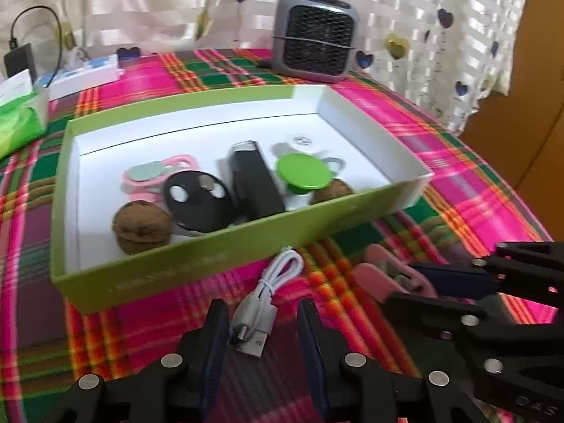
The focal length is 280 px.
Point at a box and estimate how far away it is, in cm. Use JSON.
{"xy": [200, 124], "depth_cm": 22.6}
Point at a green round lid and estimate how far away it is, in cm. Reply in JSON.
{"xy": [303, 171], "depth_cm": 15.9}
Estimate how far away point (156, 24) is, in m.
0.351
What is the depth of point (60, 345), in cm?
10.4
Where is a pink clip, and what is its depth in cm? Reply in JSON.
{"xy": [369, 274], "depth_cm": 14.1}
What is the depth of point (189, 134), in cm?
22.0
